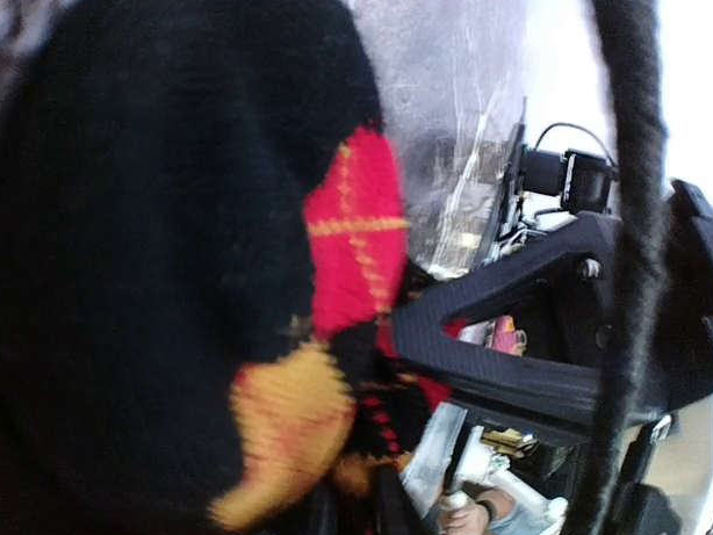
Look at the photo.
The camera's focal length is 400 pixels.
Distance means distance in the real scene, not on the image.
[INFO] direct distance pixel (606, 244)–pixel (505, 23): 27 centimeters
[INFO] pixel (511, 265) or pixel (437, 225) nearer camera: pixel (511, 265)
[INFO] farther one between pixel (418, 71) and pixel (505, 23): pixel (505, 23)
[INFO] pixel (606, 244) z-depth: 10 centimeters
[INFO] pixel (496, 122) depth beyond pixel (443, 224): 11 centimeters
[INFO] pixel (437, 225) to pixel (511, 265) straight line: 8 centimeters
